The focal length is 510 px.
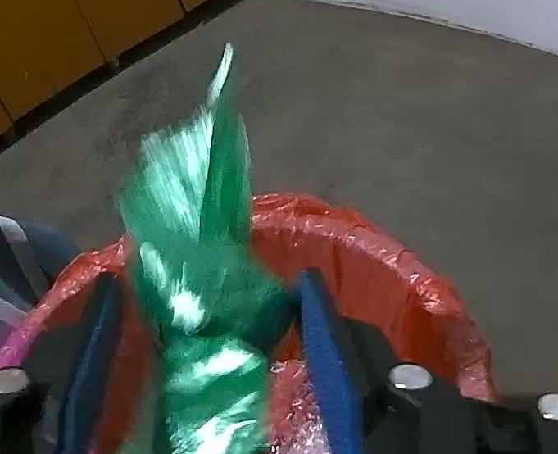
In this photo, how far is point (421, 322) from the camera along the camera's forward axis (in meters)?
0.253

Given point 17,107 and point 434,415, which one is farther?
point 17,107

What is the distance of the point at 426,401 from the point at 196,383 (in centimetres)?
4.7

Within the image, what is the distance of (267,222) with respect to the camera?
12.39 inches

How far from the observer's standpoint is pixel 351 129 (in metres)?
1.200

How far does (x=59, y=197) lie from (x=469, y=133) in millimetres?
1103

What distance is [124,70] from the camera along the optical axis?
6.065 ft

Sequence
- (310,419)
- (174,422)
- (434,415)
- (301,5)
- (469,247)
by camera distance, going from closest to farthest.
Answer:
1. (434,415)
2. (174,422)
3. (310,419)
4. (469,247)
5. (301,5)

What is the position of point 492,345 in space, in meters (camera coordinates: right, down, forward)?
(0.335, 0.191, 0.725)

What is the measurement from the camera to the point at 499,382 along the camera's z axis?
2.228 ft

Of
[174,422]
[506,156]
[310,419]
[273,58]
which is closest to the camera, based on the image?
[174,422]

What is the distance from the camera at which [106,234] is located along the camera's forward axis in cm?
117.3

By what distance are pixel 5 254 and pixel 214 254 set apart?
0.631m

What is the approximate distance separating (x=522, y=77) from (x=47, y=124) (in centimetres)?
159.6

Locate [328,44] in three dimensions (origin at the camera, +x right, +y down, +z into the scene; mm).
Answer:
(169, -572, 1528)

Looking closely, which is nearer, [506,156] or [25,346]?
[25,346]

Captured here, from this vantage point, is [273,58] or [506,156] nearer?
[506,156]

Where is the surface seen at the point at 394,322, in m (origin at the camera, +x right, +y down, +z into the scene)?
(0.066, 0.055, 0.281)

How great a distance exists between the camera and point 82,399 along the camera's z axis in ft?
0.251

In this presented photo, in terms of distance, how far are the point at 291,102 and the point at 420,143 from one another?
1.372ft

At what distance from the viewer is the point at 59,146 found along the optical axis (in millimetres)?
1561

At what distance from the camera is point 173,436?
96 millimetres

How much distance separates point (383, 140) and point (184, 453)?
1.102m
